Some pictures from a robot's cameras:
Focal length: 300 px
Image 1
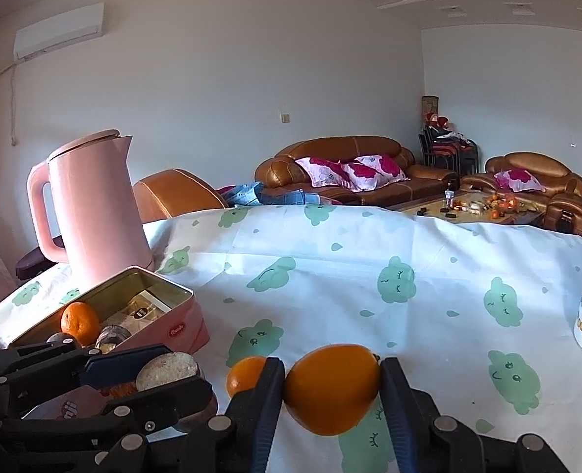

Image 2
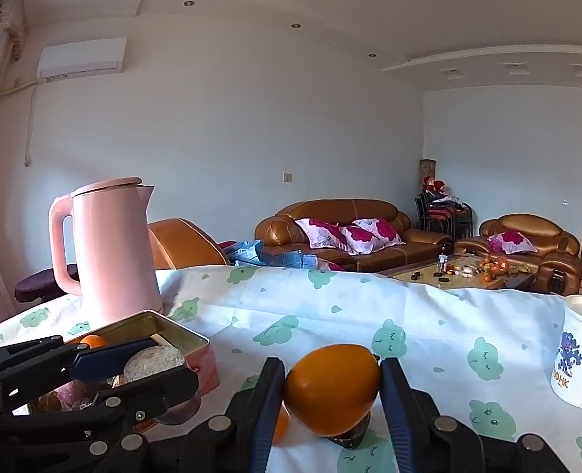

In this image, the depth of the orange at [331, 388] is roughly 0.10 metres.
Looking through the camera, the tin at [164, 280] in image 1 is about 0.29 metres away.
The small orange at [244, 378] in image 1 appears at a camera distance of 0.17 metres.
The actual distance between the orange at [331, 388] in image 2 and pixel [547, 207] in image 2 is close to 4.25 metres.
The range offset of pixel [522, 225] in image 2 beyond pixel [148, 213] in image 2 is 0.47 metres.
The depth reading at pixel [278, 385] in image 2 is 0.10 metres.
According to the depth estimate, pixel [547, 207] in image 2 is 2.82 metres from the camera.
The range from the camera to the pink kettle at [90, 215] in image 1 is 0.35 metres.
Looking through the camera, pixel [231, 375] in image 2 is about 0.29 metres away.
